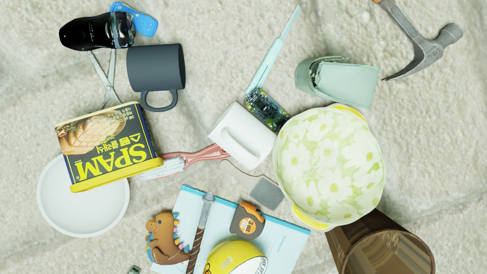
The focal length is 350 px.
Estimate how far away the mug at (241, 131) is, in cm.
55.6
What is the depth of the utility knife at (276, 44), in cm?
57.8
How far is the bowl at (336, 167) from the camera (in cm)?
57.1
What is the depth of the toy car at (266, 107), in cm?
58.9
